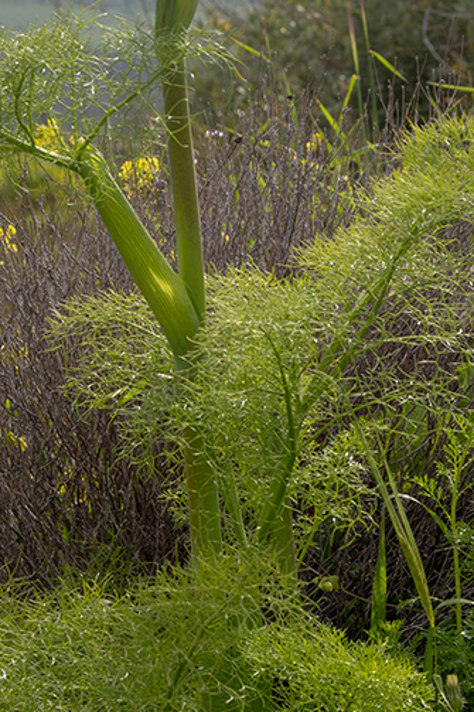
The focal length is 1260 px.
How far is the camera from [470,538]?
1787 millimetres

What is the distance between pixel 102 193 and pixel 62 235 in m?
1.59

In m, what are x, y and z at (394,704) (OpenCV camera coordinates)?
(0.18, 0.39, 1.49)

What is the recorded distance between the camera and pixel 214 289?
1.68 meters

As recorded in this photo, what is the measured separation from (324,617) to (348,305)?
0.77m

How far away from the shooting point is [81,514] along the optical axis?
7.52 feet

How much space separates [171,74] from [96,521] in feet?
3.29

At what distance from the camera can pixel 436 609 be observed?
209cm

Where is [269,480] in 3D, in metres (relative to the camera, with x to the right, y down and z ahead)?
(0.04, 0.15, 1.54)

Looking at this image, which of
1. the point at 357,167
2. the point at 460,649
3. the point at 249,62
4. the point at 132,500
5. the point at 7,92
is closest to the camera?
the point at 7,92

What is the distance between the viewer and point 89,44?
150 centimetres

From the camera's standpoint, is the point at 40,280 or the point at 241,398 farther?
the point at 40,280

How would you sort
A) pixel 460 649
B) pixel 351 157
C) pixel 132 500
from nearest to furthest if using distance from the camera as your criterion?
pixel 460 649 < pixel 132 500 < pixel 351 157

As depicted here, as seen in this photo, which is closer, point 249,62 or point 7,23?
point 7,23

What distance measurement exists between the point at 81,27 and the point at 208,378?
0.46 m

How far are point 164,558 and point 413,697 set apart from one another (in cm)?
78

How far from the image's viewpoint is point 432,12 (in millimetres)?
5714

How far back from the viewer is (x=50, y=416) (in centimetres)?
227

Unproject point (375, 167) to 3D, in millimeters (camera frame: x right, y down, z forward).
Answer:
(312, -425, 2853)

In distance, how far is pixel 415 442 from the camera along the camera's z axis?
1.92 m

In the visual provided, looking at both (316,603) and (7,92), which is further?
(316,603)

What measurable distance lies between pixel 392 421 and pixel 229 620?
59cm

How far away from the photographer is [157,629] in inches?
56.8
